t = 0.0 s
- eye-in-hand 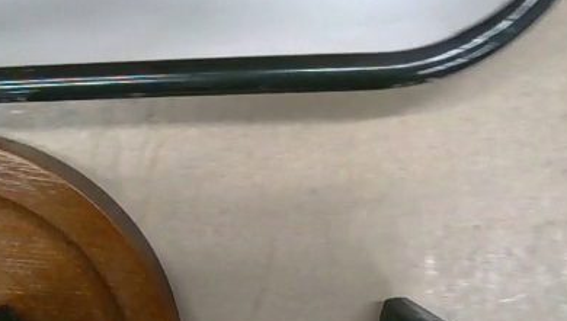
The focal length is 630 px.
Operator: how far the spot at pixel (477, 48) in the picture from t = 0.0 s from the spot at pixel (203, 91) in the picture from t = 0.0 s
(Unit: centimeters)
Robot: 5.4
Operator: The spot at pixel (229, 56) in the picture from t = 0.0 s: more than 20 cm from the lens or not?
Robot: No
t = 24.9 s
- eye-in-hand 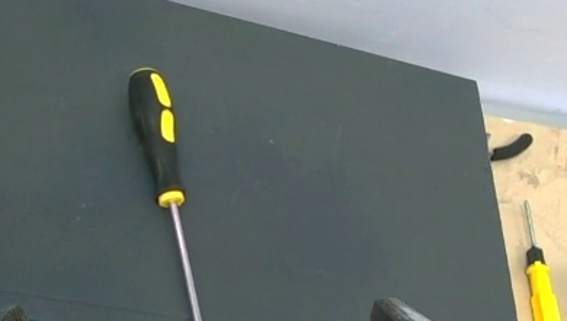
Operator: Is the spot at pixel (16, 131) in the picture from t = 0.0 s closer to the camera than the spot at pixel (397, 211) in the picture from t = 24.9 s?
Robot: Yes
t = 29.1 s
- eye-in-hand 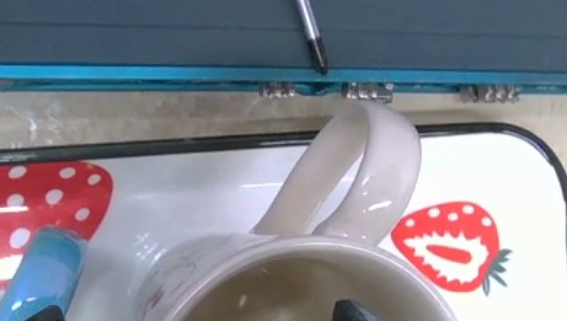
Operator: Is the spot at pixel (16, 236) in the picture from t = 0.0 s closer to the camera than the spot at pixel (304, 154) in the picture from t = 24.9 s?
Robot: Yes
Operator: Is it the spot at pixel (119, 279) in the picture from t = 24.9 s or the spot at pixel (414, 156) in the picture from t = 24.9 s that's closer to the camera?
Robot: spot at pixel (119, 279) in the picture from t = 24.9 s
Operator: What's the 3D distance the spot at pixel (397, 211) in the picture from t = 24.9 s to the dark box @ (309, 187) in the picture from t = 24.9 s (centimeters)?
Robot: 7.4
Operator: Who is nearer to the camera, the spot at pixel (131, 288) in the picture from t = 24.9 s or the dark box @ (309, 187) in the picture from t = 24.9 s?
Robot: spot at pixel (131, 288) in the picture from t = 24.9 s
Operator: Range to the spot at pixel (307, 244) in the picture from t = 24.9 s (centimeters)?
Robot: 44.4
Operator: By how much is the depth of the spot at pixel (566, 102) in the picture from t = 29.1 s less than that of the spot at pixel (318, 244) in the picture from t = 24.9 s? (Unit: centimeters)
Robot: 9.8
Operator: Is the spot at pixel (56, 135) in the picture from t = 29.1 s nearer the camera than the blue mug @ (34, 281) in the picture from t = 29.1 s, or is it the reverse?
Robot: blue mug @ (34, 281) in the picture from t = 29.1 s
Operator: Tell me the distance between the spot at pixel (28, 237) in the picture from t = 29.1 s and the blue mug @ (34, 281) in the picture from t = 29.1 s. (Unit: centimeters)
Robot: 9.6
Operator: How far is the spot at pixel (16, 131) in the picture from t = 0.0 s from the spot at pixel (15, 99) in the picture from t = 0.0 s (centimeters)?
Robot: 1.9
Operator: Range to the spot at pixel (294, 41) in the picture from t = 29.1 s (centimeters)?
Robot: 26.1
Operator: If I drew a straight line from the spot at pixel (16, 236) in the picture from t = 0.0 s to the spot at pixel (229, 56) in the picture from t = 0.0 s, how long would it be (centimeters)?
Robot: 6.3
